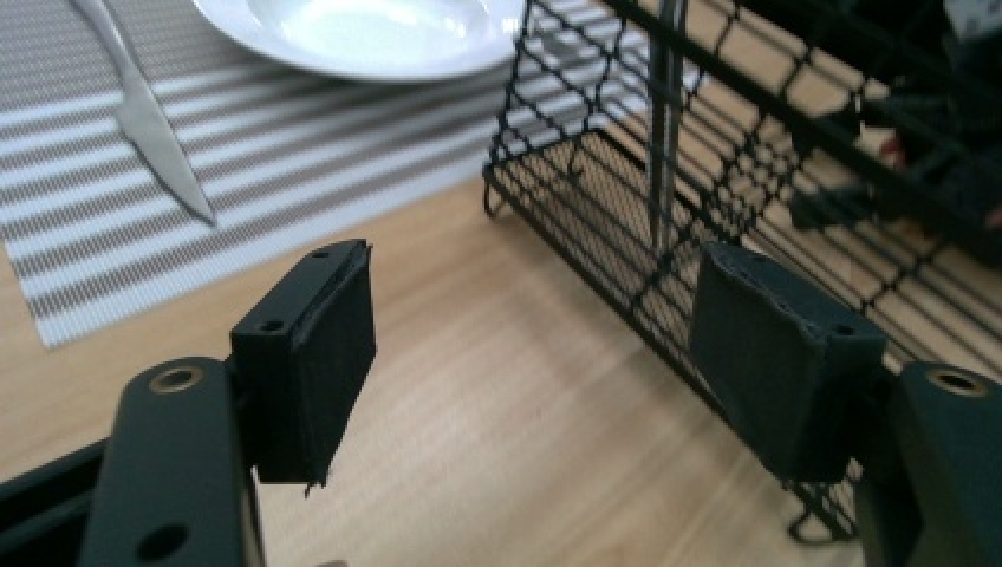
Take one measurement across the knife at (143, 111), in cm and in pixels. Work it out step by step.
Physical span ≈ 2.2 cm
Edges: (118, 124), (158, 104)
Apparent span = √((158 - 118)² + (124 - 104)²) = 45 px
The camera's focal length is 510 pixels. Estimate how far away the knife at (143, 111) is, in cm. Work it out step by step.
Depth = focal length × physical span / apparent span = 510 × 2.2 / 45 = 24.9 cm
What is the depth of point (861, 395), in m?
0.072
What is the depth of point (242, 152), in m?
0.264
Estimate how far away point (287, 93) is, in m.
0.301
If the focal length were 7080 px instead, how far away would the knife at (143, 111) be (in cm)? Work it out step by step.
Depth = focal length × physical span / apparent span = 7080 × 2.2 / 45 = 346.1 cm
